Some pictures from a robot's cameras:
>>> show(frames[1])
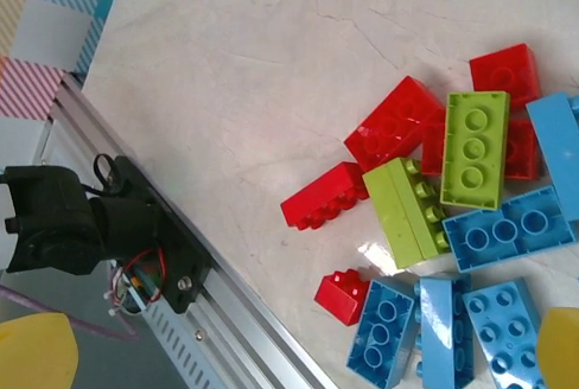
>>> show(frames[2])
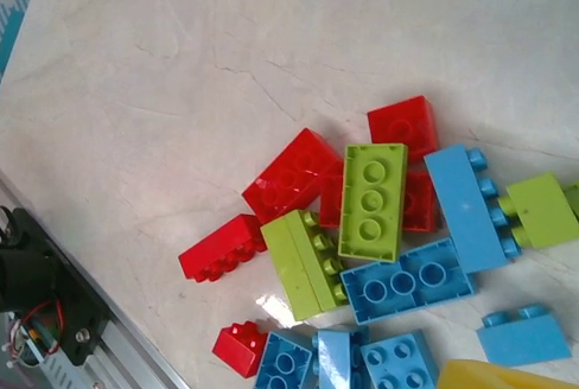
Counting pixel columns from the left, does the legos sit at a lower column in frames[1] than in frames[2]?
no
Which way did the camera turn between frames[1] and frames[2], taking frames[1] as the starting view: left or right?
right
